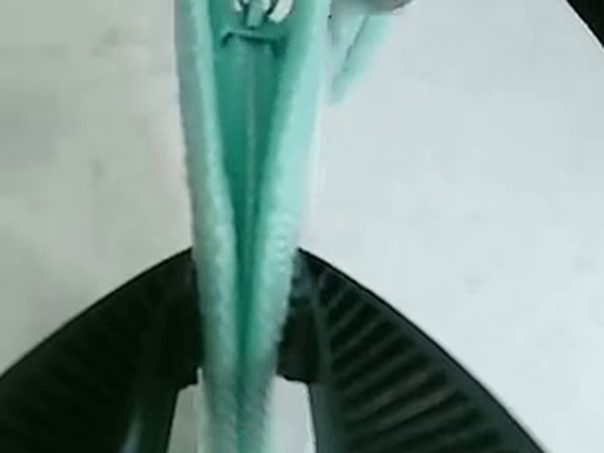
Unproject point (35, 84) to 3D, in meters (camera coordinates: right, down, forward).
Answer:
(-0.098, -0.052, 0.311)

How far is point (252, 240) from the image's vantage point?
131mm

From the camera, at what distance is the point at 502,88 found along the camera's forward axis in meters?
0.445

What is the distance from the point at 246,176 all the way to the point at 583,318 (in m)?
0.329

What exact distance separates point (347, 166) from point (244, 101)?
0.242 metres

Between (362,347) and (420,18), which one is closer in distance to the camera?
(362,347)

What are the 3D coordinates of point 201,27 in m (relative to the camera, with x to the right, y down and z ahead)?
(-0.016, -0.032, 0.135)

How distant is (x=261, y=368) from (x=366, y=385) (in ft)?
0.096

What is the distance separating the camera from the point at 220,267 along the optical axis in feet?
0.421

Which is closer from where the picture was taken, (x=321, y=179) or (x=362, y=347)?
(x=362, y=347)

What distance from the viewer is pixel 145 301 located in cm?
12.2

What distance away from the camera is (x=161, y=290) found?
0.125 m

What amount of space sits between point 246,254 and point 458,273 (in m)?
0.274

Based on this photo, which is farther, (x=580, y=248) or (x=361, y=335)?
(x=580, y=248)

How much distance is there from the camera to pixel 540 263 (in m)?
0.421

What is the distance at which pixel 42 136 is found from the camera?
308mm

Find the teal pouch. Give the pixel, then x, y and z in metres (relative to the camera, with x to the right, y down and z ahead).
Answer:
(237,158), at (-0.010, -0.011, 0.135)

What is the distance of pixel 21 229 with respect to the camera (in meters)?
0.295
